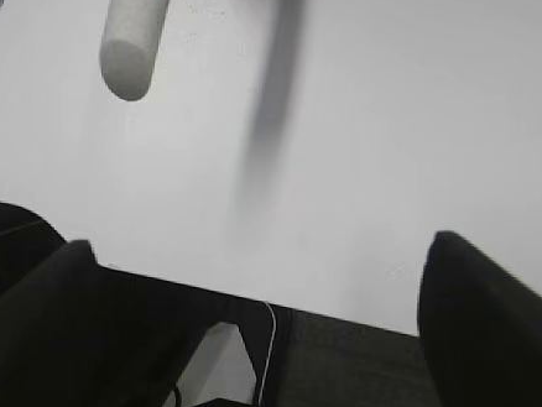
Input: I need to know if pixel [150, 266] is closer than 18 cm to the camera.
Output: No.
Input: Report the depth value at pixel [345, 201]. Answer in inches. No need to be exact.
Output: Approximately 13 in.
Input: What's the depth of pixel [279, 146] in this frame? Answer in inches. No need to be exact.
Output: Pixel [279, 146] sits about 13 in away.
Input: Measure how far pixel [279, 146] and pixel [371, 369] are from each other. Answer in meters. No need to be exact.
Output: About 0.91 m.
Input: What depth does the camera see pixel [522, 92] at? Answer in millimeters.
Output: Depth: 333 mm.
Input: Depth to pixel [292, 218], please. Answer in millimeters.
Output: I'd estimate 343 mm.
